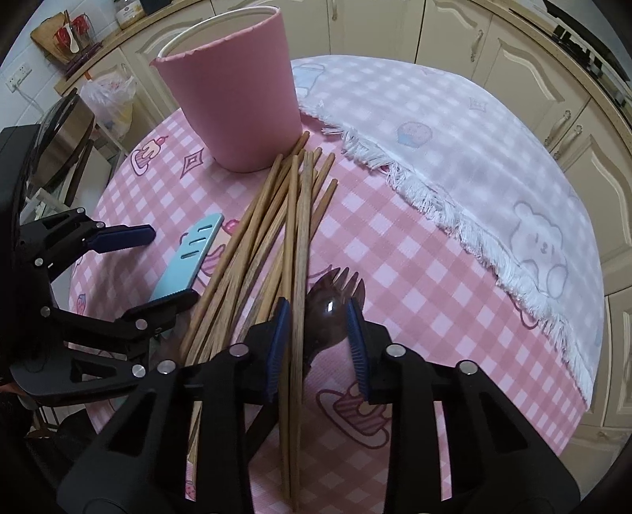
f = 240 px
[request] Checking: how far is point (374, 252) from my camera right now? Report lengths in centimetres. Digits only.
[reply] 14.9
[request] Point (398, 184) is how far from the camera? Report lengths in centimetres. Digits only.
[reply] 16.1
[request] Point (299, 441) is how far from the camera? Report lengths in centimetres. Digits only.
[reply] 10.9
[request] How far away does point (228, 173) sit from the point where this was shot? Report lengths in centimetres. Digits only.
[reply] 18.1
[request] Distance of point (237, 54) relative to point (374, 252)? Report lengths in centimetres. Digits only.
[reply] 13.8
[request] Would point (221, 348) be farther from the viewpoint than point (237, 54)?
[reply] yes
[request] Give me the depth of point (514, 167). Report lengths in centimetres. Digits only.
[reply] 16.1
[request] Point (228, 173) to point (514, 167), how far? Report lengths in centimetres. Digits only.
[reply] 25.2
